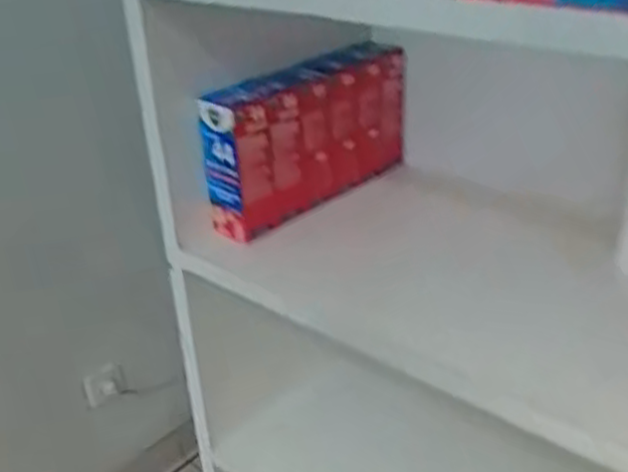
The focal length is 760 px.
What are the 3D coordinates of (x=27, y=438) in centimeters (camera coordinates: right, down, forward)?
(-64.0, 45.3, 170.6)

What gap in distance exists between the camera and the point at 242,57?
21.45 inches

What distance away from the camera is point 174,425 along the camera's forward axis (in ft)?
5.97

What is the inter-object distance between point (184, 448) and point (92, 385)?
30.2 cm

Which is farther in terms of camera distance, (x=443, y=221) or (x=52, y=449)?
(x=52, y=449)

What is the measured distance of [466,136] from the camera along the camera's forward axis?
671 millimetres

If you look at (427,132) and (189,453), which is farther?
(189,453)

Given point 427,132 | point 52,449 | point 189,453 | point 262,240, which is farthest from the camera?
point 189,453

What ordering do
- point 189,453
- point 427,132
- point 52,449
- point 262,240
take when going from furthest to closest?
point 189,453, point 52,449, point 427,132, point 262,240

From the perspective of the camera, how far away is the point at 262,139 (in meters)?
0.59

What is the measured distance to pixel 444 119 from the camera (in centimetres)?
67.1

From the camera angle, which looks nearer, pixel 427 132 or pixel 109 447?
pixel 427 132

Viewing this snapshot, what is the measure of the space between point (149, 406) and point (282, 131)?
1.31 meters

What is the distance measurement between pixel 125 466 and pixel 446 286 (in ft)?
4.18

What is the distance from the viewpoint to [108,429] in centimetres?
175.0

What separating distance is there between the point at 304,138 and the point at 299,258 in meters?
0.10

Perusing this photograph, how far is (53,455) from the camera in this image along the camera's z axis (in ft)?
5.63

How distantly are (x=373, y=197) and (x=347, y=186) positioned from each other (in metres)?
0.03

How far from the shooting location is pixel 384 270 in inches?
28.08

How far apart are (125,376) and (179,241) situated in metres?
1.16

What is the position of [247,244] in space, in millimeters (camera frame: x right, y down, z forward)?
(-55, 7, 626)

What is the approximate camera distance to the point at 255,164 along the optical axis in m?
0.60

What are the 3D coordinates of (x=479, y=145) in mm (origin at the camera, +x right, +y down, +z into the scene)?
(147, -80, 674)
